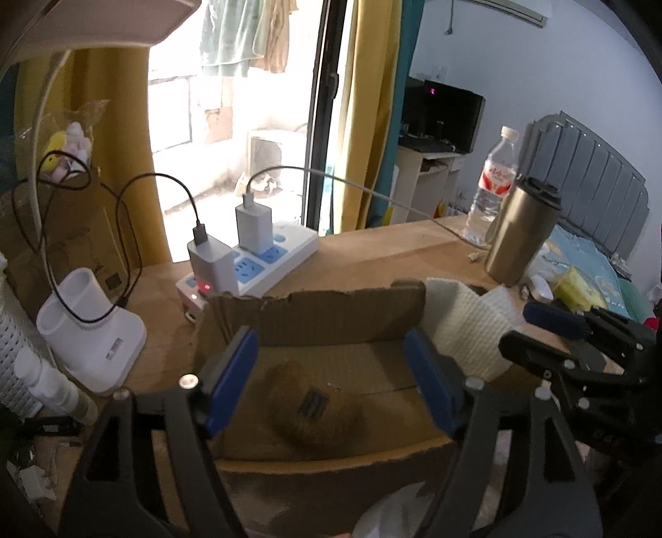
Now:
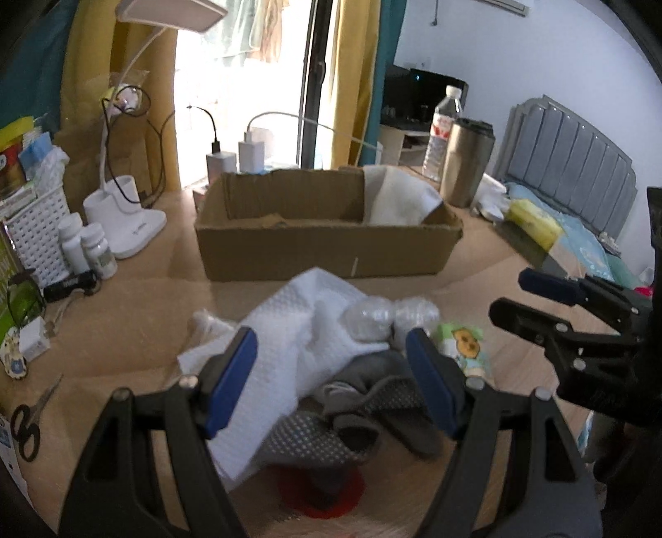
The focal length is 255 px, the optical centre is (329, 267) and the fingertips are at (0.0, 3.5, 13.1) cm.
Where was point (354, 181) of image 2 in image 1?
[410, 298]
